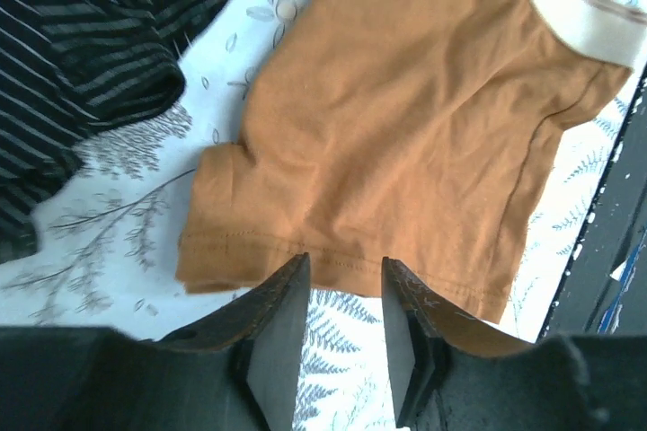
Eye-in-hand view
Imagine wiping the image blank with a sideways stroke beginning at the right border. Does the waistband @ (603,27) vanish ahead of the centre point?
yes

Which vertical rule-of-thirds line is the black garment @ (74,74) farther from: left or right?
right

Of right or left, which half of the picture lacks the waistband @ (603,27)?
left

